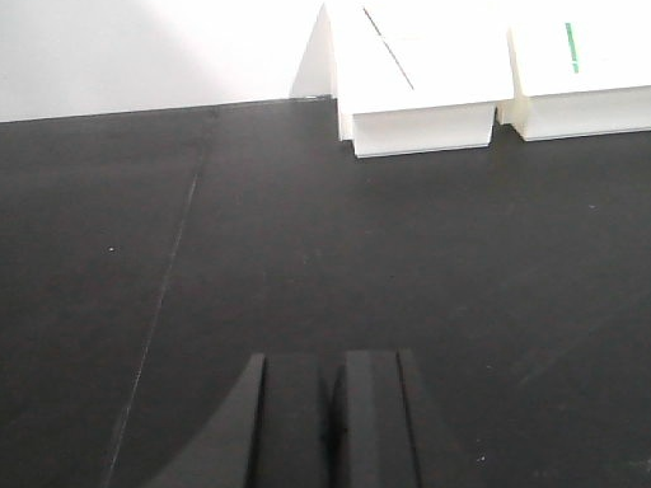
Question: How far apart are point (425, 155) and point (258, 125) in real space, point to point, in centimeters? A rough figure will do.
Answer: Roughly 21 centimeters

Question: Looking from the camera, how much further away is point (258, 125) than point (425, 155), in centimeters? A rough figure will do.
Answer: Roughly 11 centimeters

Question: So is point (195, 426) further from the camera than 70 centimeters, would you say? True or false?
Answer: False

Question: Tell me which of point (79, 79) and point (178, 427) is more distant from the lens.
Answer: Point (79, 79)

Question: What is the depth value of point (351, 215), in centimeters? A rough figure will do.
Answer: Roughly 50 centimeters

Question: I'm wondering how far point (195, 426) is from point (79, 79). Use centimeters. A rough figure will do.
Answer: Roughly 56 centimeters

